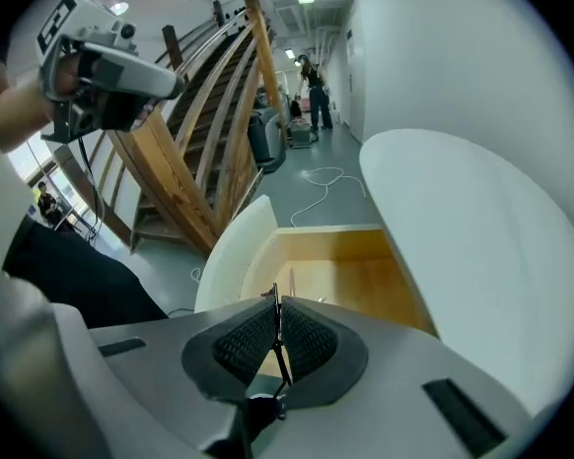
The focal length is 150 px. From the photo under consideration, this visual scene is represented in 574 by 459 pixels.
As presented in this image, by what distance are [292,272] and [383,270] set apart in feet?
0.688

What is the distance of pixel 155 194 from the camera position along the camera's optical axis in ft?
1.468

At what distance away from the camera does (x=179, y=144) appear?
0.505m

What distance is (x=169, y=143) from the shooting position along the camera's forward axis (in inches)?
16.09

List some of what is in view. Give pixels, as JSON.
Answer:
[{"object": "thin black pin", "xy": [280, 356]}]

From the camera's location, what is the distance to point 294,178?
1621 millimetres

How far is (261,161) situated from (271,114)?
564mm

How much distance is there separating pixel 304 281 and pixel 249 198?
4.084ft

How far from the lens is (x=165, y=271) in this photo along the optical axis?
3.273ft

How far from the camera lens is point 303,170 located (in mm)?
1716

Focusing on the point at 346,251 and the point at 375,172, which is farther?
the point at 346,251

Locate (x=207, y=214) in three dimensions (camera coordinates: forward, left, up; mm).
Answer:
(670, 389, 74)

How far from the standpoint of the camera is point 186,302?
840 millimetres

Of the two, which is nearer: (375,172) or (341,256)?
(375,172)

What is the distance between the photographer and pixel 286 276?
1.076 ft

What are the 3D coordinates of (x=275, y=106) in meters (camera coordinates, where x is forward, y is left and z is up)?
(1.750, 0.148, 1.756)

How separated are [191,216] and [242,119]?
1.101m

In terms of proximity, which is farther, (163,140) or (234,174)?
(234,174)
